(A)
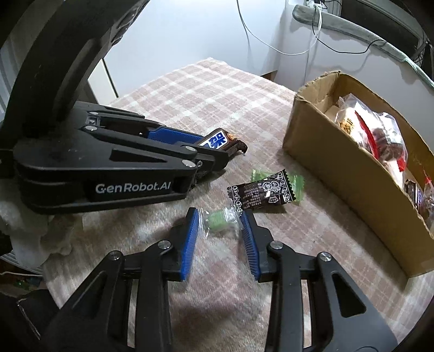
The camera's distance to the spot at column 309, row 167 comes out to 143 millimeters.
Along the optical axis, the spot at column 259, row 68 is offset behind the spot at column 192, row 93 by 280 millimeters.
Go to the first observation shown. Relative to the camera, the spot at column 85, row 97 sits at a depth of 217 millimeters.
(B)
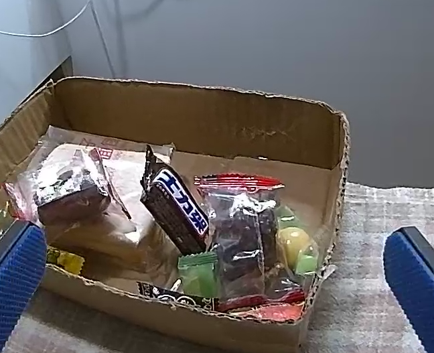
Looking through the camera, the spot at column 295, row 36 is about 650 millimeters away.
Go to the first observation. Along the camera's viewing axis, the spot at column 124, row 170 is 51 millimeters out.
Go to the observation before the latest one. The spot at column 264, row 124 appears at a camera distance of 187 millimeters.
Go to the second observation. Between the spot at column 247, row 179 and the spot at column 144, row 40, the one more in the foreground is the spot at column 247, row 179.
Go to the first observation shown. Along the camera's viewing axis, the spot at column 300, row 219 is 122 millimeters out.
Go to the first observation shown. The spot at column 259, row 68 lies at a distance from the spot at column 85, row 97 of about 554 millimeters.
